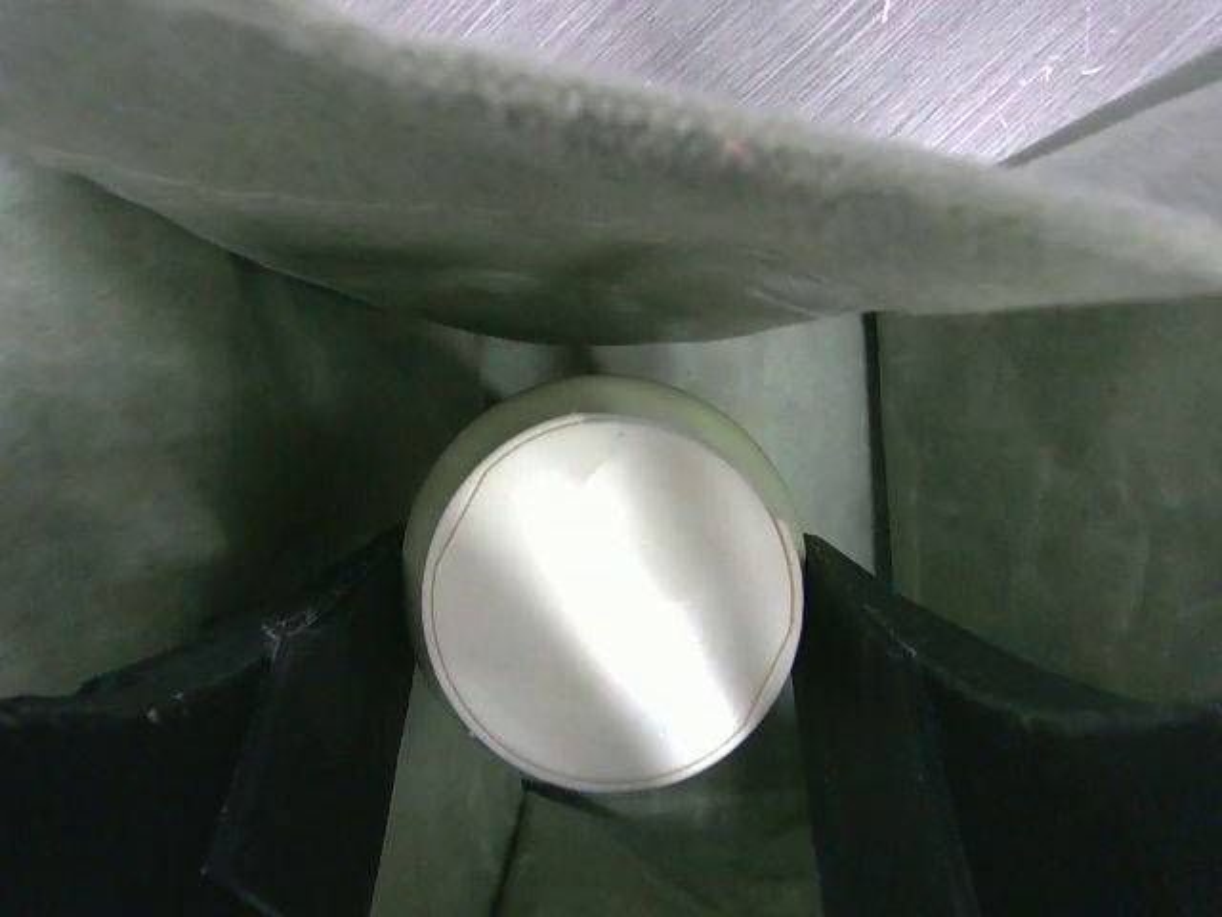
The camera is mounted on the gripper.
width across the white cap:
2.3 inches
camera range to the white cap:
4.4 inches
